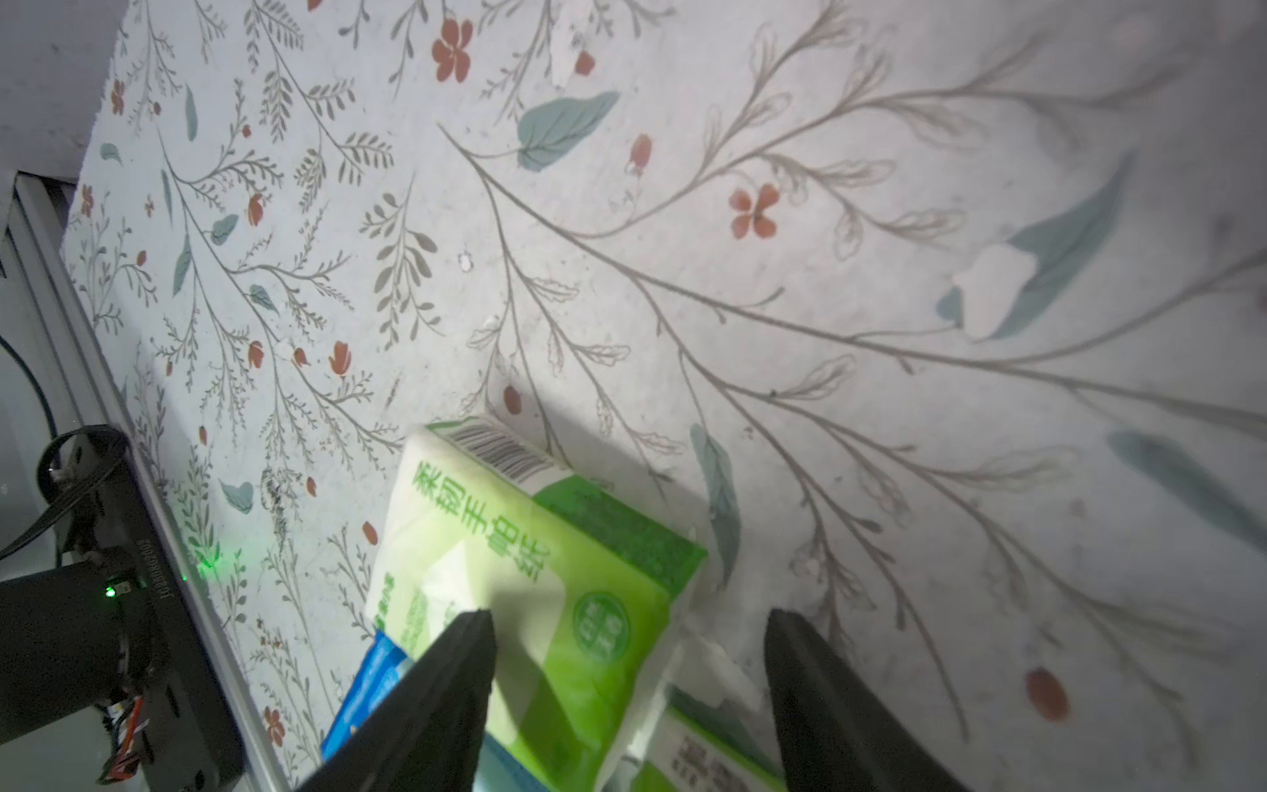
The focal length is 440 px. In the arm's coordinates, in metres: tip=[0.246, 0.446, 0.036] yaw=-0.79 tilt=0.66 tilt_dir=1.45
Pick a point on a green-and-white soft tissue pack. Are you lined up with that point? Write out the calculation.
Green-and-white soft tissue pack: pixel (535, 583)
Spot straight below the gripper: (629, 640)
Offset right in the image ≈ -0.016 m
Offset up in the image ≈ 0.012 m
Image right, in the arm's axes = (cos(yaw), sin(yaw)) = (cos(-0.79), sin(-0.79)) = (0.704, -0.710)
Image up, in the arm's axes = (-sin(yaw), cos(yaw)) = (0.710, 0.704)
Move = offset right · image right + offset up · image up = -0.016 · (0.704, -0.710) + 0.012 · (0.710, 0.704) = (-0.003, 0.020) m
Target = tip + move = (0.246, 0.446) + (-0.003, 0.020) = (0.243, 0.466) m
Length of the move = √((-0.003)² + 0.020²) = 0.02022 m
Lined up (within 0.02 m)? 0.02022 ≥ 0.02, so no
